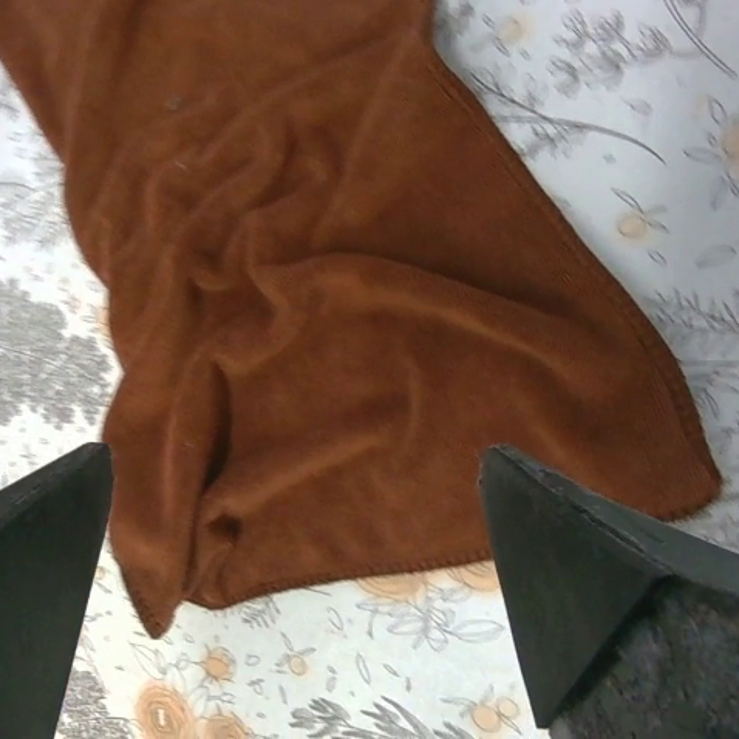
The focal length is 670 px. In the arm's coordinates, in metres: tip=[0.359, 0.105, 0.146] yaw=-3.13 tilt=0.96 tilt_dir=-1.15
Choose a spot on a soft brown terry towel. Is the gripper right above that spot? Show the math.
Soft brown terry towel: at (376, 322)
Spot straight below the gripper: (464, 411)
Error right in the image ≈ -0.037 m
Error up in the image ≈ 0.035 m
Image right, in the arm's axes = (cos(yaw), sin(yaw)) = (cos(-3.13), sin(-3.13)) = (-1.000, -0.012)
Image up, in the arm's axes = (-sin(yaw), cos(yaw)) = (0.012, -1.000)
Move = error right * image right + error up * image up = -0.037 * (-1.000, -0.012) + 0.035 * (0.012, -1.000) = (0.037, -0.035) m
New position = tip + move = (0.359, 0.105) + (0.037, -0.035) = (0.396, 0.070) m
Length of the move = sqrt(0.037^2 + (-0.035)^2) = 0.051 m
Lined up (within 0.02 m)? 0.051 >= 0.02, so no
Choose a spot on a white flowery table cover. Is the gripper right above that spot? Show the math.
White flowery table cover: at (722, 121)
Spot straight below the gripper: (464, 411)
Error right in the image ≈ 0.086 m
Error up in the image ≈ 0.101 m
Image right, in the arm's axes = (cos(yaw), sin(yaw)) = (cos(-3.13), sin(-3.13)) = (-1.000, -0.012)
Image up, in the arm's axes = (-sin(yaw), cos(yaw)) = (0.012, -1.000)
Move = error right * image right + error up * image up = 0.086 * (-1.000, -0.012) + 0.101 * (0.012, -1.000) = (-0.085, -0.102) m
New position = tip + move = (0.359, 0.105) + (-0.085, -0.102) = (0.274, 0.003) m
Length of the move = sqrt((-0.085)^2 + (-0.102)^2) = 0.133 m
Lined up (within 0.02 m)? 0.133 >= 0.02, so no
